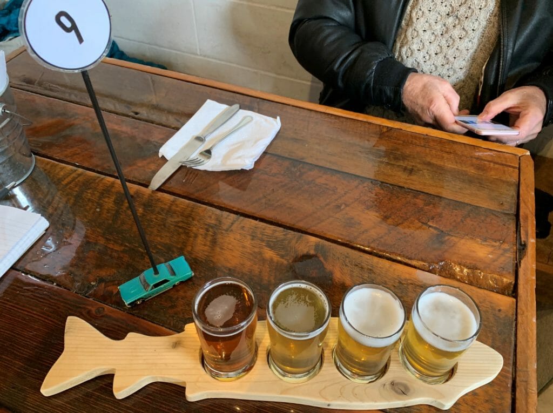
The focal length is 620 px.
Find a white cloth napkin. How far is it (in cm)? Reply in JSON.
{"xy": [232, 144], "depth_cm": 93.9}
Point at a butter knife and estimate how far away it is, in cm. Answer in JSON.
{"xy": [191, 146], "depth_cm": 93.1}
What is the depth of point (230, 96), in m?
1.040
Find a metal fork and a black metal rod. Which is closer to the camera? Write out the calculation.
Metal fork: pixel (208, 151), depth ≈ 92.3 cm
Black metal rod: pixel (117, 166), depth ≈ 68.9 cm
Compare the depths: 68.9 < 92.3
Answer: black metal rod
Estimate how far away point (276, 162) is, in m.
0.913
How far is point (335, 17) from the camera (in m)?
1.150
